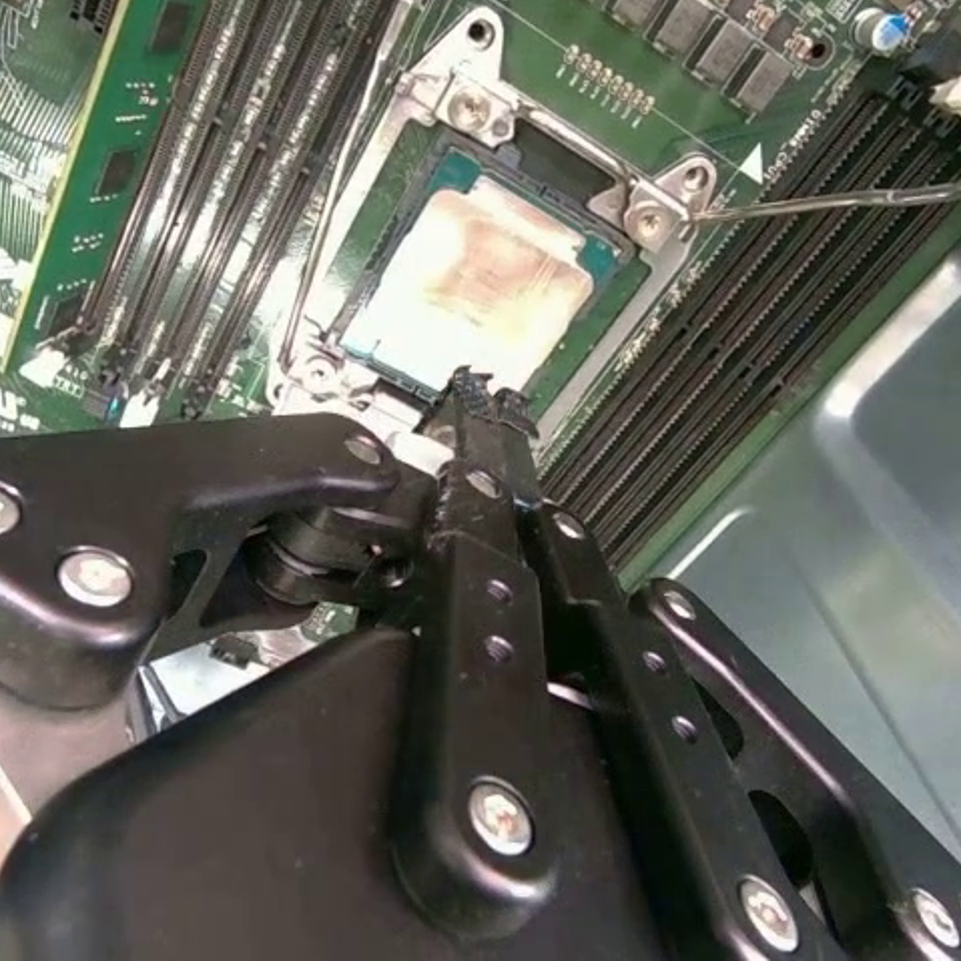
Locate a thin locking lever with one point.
(865,193)
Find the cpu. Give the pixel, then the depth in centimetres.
(474,279), 17.9 cm
